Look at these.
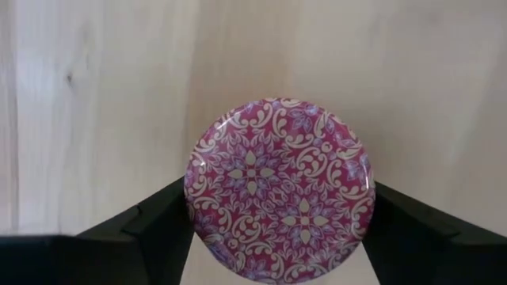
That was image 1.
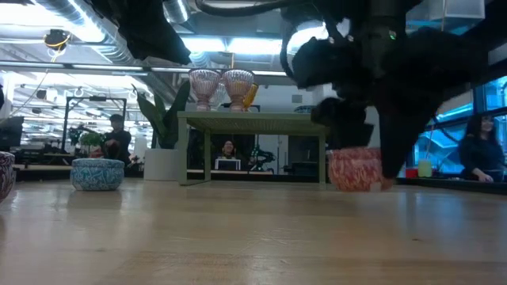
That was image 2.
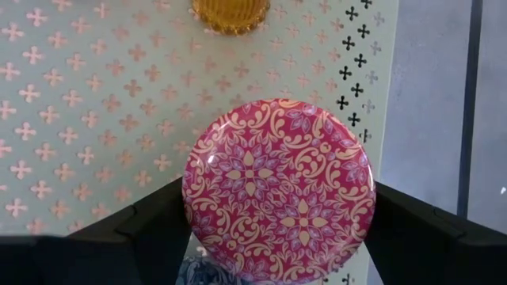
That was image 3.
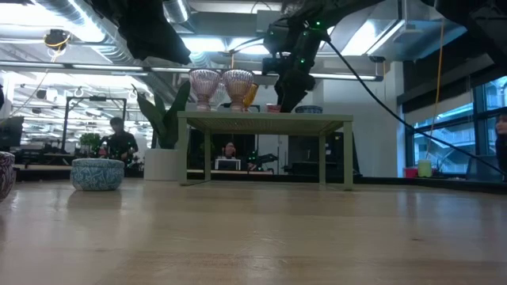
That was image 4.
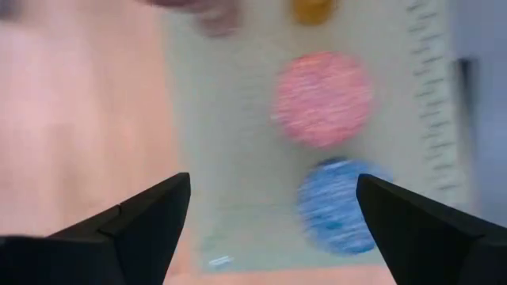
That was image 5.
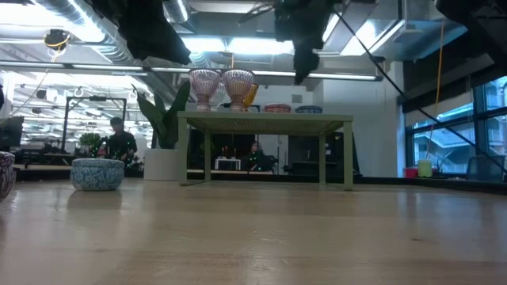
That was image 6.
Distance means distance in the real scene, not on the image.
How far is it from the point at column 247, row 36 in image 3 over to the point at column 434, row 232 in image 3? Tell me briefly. Close to 108 mm.
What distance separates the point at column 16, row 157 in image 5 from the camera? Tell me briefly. Its depth is about 373 mm.
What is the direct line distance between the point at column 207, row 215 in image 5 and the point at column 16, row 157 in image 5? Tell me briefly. Roughly 296 mm in a straight line.
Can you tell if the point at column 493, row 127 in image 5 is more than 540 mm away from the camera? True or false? false
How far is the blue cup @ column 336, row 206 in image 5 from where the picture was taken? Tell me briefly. It's about 199 mm away.
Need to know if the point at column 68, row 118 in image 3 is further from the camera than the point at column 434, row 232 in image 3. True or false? true
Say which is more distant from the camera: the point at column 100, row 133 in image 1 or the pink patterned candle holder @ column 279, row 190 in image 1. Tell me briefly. Probably the point at column 100, row 133 in image 1.
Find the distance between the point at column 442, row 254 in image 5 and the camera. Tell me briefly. Depth: 65 mm.
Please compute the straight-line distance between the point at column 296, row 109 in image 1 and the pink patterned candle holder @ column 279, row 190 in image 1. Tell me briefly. Around 25 mm.
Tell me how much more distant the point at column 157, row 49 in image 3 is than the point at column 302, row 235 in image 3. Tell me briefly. It's 41 mm deeper.
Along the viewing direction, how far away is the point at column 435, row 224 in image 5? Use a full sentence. The camera is 66 mm from the point at column 435, row 224 in image 5.
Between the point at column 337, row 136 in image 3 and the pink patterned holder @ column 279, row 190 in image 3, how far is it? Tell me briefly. Best guess: 23 mm.
